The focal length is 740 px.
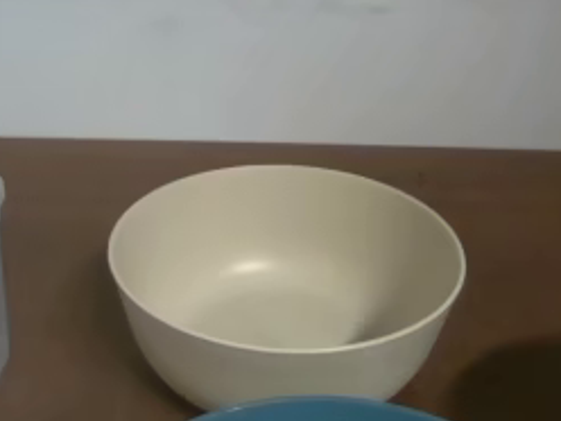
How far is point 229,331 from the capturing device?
40.1 cm

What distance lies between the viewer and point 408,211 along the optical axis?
1.314 feet

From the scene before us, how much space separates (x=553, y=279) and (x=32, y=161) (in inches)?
15.58

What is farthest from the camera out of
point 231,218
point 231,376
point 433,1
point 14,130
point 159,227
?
point 14,130

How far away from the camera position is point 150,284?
382 mm

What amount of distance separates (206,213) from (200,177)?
22mm

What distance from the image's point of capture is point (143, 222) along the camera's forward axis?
0.380 meters

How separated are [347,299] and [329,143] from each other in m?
0.243

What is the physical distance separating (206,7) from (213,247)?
0.242m

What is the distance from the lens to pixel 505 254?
19.33 inches

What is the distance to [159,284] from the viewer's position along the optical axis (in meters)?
0.390

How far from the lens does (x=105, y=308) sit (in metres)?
0.414

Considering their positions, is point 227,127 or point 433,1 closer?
point 433,1

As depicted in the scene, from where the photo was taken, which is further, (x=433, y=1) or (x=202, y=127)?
(x=202, y=127)

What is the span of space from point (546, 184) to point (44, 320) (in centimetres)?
39.4

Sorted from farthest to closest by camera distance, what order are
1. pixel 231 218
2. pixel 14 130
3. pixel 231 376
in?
pixel 14 130, pixel 231 218, pixel 231 376

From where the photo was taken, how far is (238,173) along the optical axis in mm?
421

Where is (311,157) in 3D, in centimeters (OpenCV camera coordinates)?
(2.4, -4.4, 61.9)

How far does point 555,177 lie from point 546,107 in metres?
0.069

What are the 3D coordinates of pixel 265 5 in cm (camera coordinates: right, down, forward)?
(-1.3, -16.2, 58.5)

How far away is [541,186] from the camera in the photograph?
1.916 feet

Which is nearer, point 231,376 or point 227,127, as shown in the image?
point 231,376

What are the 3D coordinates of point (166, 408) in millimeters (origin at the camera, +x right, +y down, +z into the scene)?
(-55, 95, 347)
